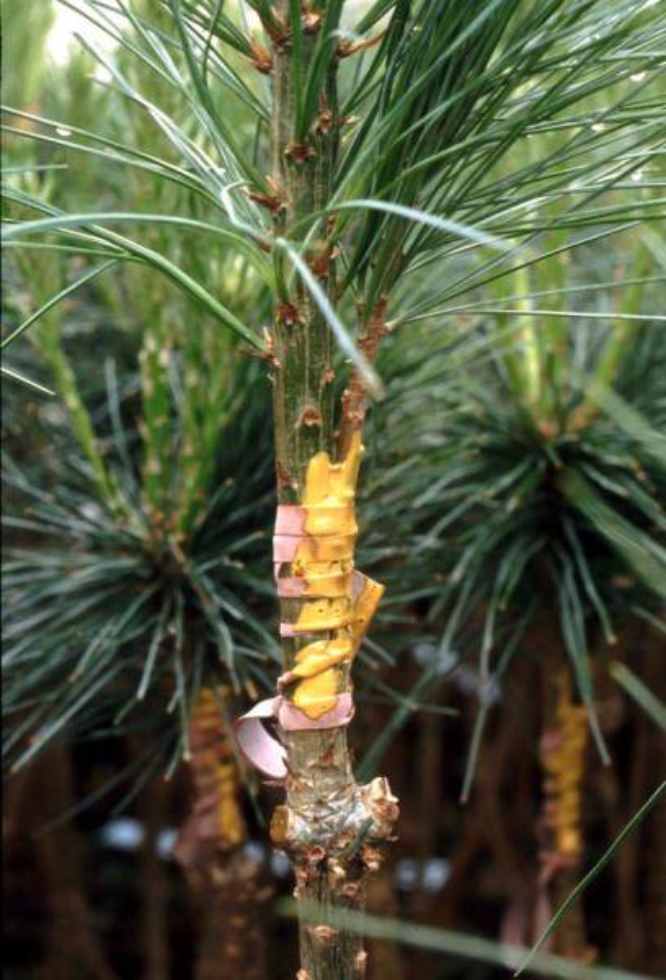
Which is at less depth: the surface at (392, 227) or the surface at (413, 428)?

surface at (392, 227)

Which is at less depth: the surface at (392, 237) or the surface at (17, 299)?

surface at (392, 237)

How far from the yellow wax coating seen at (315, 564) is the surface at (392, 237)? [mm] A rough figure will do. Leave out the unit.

70

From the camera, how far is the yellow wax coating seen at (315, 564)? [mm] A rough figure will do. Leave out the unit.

415

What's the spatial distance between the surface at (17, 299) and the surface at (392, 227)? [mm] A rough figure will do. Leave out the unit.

185

